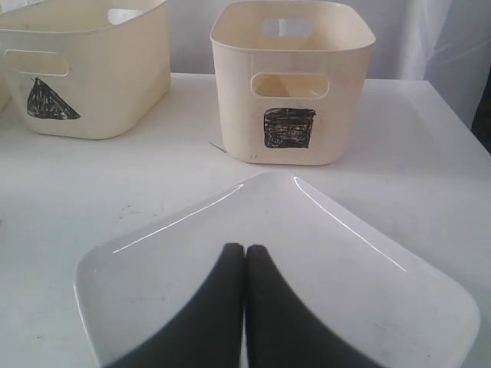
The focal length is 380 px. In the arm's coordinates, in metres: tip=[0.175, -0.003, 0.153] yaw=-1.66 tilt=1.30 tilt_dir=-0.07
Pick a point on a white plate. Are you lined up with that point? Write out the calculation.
White plate: pixel (397, 310)
Going straight down, the gripper lands: below the image
Error right in the image ≈ 0.114 m
Error up in the image ≈ 0.097 m
Image right, in the arm's axes = (cos(yaw), sin(yaw)) = (cos(-1.66), sin(-1.66)) = (-0.089, -0.996)
Image up, in the arm's axes = (-sin(yaw), cos(yaw)) = (0.996, -0.089)
Move = error right × image right + error up × image up = 0.114 × (-0.089, -0.996) + 0.097 × (0.996, -0.089) = (0.086, -0.122) m
Goal = tip + move = (0.175, -0.003) + (0.086, -0.122) = (0.261, -0.125) m
Length of the move = √(0.086² + (-0.122)²) = 0.149 m
Lined up (within 0.02 m)? 0.149 ≥ 0.02, so no
